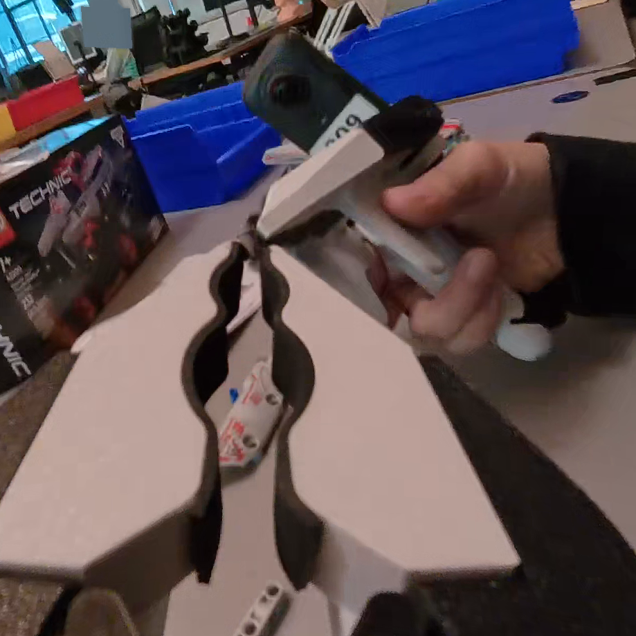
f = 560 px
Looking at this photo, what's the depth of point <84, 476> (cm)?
7.1

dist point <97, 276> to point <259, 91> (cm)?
27.4

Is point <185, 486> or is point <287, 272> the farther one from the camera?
point <287, 272>

